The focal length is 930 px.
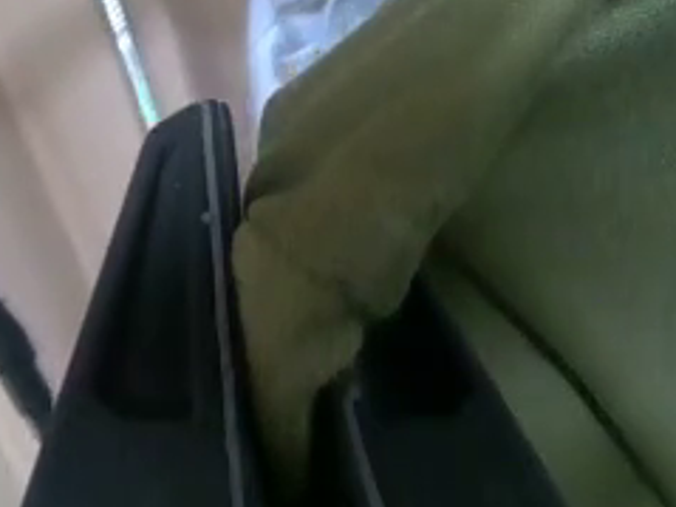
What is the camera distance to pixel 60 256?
0.809m

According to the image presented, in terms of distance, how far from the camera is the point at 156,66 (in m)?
0.702

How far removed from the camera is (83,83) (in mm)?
689

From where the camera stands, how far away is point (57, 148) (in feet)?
2.375

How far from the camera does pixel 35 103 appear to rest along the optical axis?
2.269 ft

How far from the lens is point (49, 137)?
71.5 cm

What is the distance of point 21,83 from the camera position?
2.219 ft
